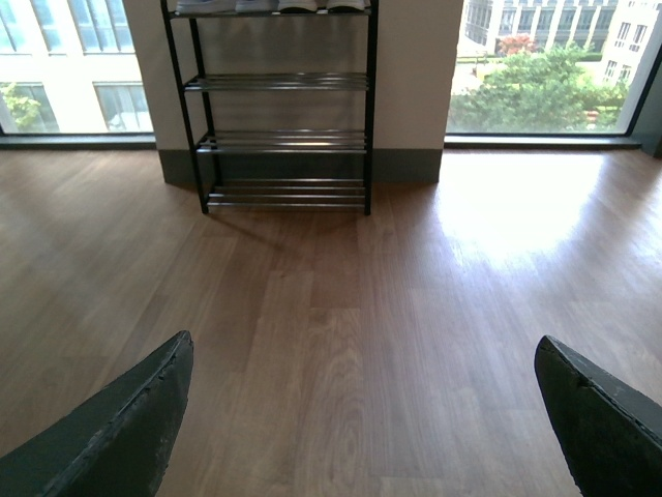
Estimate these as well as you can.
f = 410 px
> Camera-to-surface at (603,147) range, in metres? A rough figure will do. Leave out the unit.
1.7
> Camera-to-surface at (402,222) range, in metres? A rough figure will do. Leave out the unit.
1.2
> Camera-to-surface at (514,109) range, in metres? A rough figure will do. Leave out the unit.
1.6
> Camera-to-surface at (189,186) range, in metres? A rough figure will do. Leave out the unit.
1.4
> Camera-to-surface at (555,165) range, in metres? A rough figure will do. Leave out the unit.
1.5
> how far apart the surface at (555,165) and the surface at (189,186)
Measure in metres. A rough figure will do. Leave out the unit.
1.3
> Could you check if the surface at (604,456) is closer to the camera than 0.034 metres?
no
